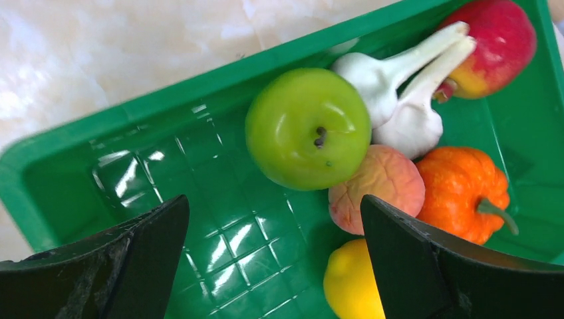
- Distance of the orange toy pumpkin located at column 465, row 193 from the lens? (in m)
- 0.208 m
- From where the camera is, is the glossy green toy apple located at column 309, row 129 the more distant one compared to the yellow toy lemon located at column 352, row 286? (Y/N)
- N
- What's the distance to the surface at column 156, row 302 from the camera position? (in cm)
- 10.8 cm
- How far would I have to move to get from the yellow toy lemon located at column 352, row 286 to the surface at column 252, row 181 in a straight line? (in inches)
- 3.9 in
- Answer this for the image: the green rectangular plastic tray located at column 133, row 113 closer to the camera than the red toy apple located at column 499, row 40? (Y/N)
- Y
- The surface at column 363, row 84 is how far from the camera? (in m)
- 0.215 m
